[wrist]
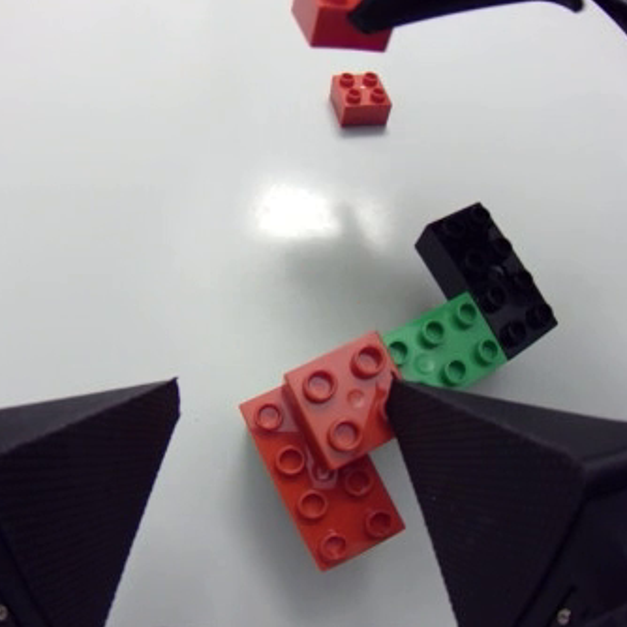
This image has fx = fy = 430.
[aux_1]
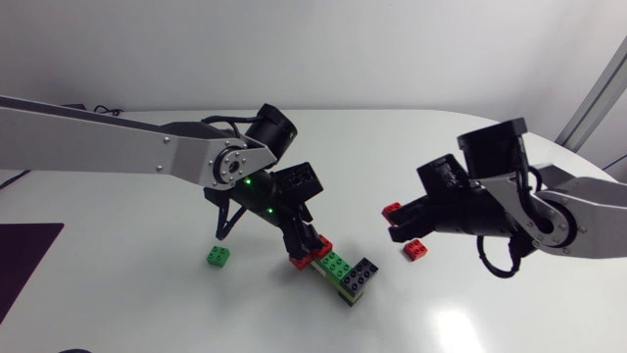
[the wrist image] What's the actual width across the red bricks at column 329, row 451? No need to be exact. approx. 3 centimeters
